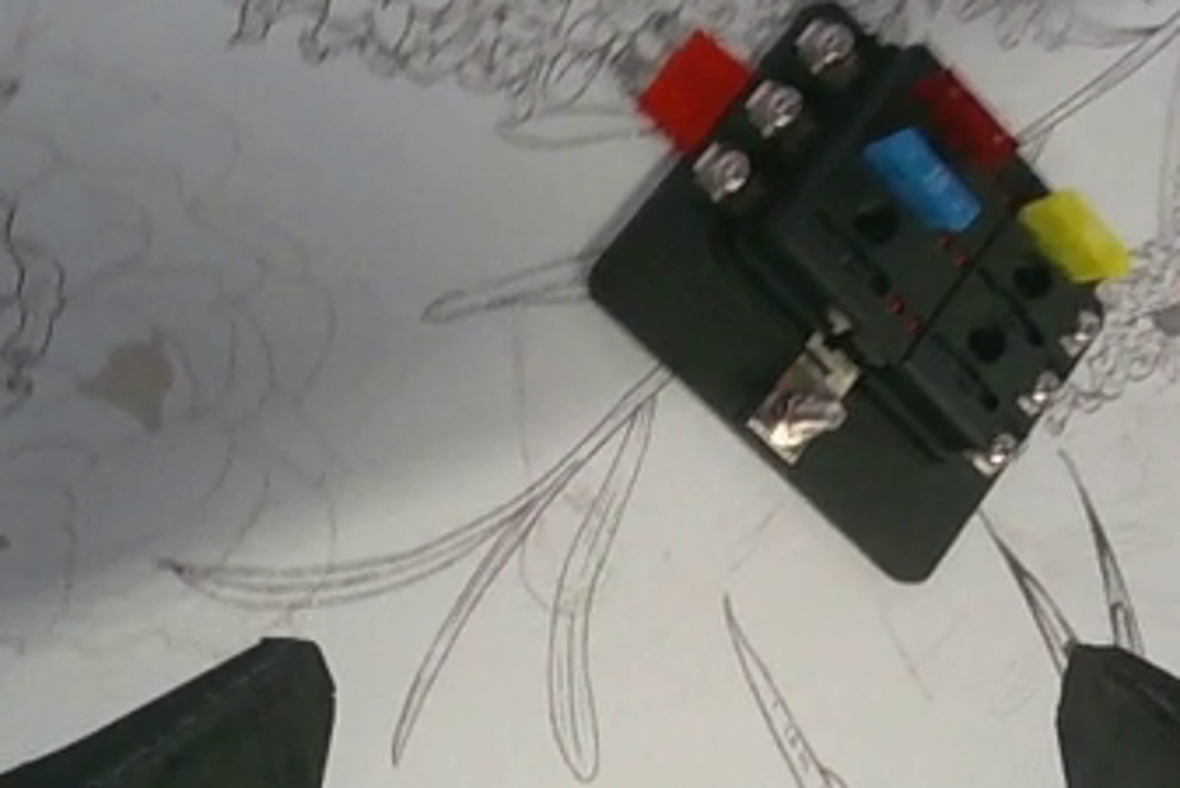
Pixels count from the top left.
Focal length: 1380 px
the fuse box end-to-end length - 4.0 in
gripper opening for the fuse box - 2.7 in
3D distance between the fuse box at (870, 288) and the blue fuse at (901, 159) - 0.9 in
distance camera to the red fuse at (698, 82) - 9.2 in
